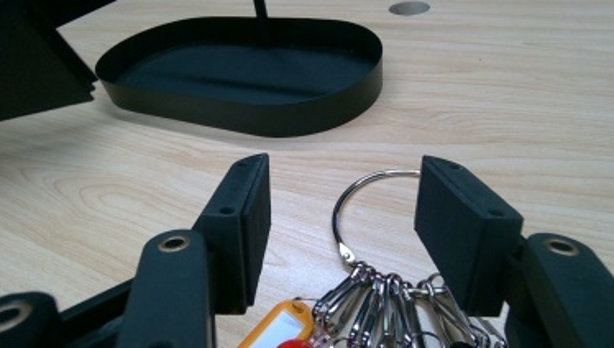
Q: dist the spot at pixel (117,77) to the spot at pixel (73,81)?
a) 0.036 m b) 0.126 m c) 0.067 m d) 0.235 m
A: b
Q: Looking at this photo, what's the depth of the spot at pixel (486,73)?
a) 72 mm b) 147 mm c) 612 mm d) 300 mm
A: d
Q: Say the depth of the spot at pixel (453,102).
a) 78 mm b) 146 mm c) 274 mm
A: c
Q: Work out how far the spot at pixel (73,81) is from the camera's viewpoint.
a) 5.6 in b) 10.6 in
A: b
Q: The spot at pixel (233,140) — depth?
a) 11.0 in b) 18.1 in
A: a
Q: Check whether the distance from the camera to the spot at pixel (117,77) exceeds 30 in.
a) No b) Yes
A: a
